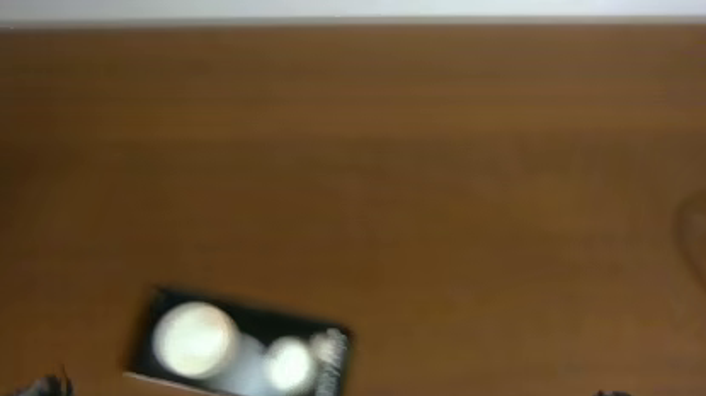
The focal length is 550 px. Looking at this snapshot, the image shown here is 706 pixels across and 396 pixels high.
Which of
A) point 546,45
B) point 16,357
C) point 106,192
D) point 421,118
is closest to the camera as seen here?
point 16,357

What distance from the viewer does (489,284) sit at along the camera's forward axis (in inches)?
17.95

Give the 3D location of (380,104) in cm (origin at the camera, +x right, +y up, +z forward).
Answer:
(2.6, 9.0, 54.3)

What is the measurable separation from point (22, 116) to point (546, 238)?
0.492m

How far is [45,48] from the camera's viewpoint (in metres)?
0.555

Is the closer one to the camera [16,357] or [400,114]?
[16,357]

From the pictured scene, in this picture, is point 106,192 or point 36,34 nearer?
point 106,192

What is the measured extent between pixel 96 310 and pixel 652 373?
1.436 ft

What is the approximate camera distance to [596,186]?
0.510 metres

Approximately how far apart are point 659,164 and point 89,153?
0.529 m

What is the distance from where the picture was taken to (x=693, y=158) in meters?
0.532

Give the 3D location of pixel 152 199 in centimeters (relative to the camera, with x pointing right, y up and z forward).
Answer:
(-17.5, -0.2, 47.8)

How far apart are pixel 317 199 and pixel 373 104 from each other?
11.9 cm

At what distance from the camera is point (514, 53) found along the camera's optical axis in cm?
58.6

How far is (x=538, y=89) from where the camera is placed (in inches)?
22.20

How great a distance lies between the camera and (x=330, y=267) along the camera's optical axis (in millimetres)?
456

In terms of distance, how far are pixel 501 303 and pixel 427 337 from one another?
0.068 metres

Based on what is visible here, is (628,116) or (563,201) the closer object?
(563,201)

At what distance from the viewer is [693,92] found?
0.574 metres

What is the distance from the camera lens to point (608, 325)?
44.4 centimetres

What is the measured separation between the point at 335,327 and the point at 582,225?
0.776ft

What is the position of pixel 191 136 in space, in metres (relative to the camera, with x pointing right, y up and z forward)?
(-0.150, 0.057, 0.513)

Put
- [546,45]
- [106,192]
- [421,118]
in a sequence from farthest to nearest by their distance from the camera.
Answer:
[546,45], [421,118], [106,192]
